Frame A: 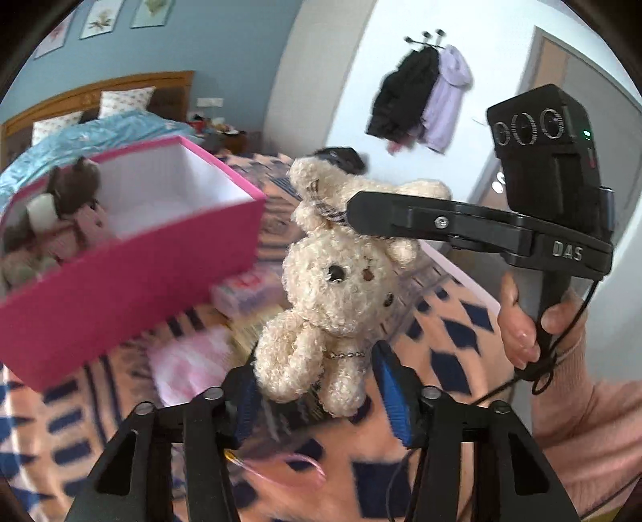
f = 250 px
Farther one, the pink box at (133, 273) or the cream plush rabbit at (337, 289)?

The pink box.

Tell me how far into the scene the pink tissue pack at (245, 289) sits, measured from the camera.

20.8 cm.

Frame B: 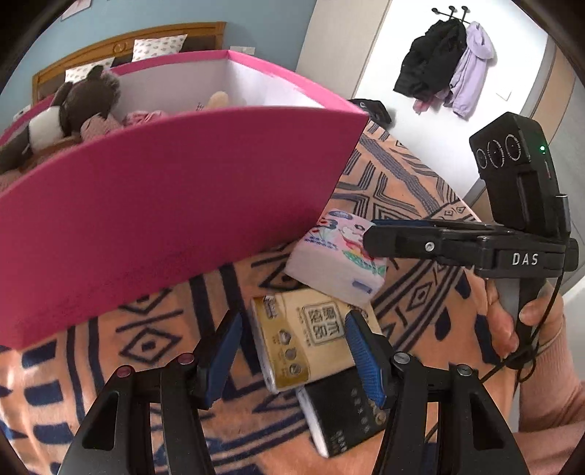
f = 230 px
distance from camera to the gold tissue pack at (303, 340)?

10.9 cm.

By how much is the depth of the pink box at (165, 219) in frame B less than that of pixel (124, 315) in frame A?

6.6 cm.

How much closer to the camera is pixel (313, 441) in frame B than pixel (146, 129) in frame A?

85.7 cm.

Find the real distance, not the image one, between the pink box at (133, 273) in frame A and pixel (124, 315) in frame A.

4.2 cm.

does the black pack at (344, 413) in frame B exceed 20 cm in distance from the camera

Nope.

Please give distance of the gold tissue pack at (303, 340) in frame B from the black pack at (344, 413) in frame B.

4.7 cm.

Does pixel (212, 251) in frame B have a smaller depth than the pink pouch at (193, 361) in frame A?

Yep.

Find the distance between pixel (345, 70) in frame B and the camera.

131.6 cm.

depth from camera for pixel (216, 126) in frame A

162.0 cm.

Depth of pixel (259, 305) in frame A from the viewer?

21.1 cm.

